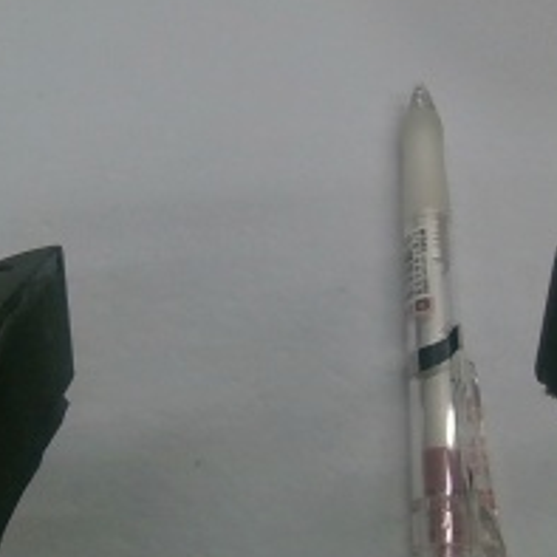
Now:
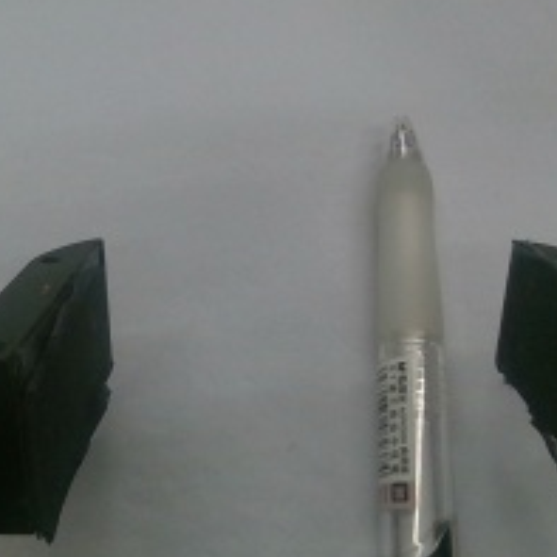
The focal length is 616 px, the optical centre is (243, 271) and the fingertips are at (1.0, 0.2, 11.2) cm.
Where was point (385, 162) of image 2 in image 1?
[407, 111]
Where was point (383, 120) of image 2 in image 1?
[403, 88]
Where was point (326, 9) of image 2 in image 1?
[358, 11]
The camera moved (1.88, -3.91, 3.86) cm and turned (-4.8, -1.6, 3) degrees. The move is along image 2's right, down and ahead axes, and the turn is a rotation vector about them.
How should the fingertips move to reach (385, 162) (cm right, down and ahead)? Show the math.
Same point in image 1: (407, 111)
Lens distortion: small
Corrected for the turn = (407, 111) rotated by (4.8, 1.6, -3) degrees = (420, 44)
Shift in y = 44 - 162 = -118 px
Pixels from centre = 44 - 271 = -227 px
Depth = (focal length · move down - pixels from centre · move ahead) / shift = (616 · (-3.91) - (-227) · 3.86) / (-118) = (-2408.56 - (-876.22)) / (-118) = -1532.34 / (-118) = 13.0 cm
Right of the camera = (x - centre x) · depth / focal length = (385 - 243) · 13.0 / 616 = 3.0 cm
Down from the camera = (y - centre y) · depth / focal length = (162 - 271) · 13.0 / 616 = -2.3 cm
From the fingertips = (right, down, depth) - fingertips = (3.0, -2.3, 13.0) - (1.0, 0.2, 11.2) = (2.0, -2.5, 1.8) cm
If I closed now, would that point be between the fingertips? no
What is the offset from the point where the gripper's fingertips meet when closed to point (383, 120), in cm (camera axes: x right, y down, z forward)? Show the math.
Same point in image 1: (403, 88)
Lens distortion: small
Corrected for the turn = (403, 88) rotated by (4.8, 1.6, -3) degrees = (415, 20)
Shift in y = 20 - 120 = -100 px
Pixels from centre = 20 - 271 = -251 px
Depth = (focal length · move down - pixels from centre · move ahead) / shift = (616 · (-3.91) - (-251) · 3.86) / (-100) = (-2408.56 - (-968.86)) / (-100) = -1439.7 / (-100) = 14.4 cm
Right of the camera = (x - centre x) · depth / focal length = (383 - 243) · 14.4 / 616 = 3.3 cm
Down from the camera = (y - centre y) · depth / focal length = (120 - 271) · 14.4 / 616 = -3.5 cm
From the fingertips = (right, down, depth) - fingertips = (3.3, -3.5, 14.4) - (1.0, 0.2, 11.2) = (2.3, -3.7, 3.2) cm
If I closed now, would that point be between the fingertips? no
